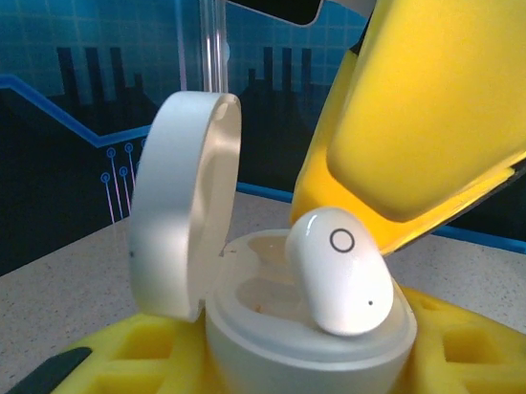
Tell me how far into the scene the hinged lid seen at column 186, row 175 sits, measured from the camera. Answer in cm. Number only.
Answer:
5.0
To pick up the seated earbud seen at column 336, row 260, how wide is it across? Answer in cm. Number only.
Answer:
1.5
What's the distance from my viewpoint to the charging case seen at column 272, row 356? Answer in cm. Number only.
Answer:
5.3
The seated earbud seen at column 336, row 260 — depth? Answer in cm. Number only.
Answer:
6.1
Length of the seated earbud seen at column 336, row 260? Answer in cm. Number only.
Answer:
2.1
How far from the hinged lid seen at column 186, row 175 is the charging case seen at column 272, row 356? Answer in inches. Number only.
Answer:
1.1
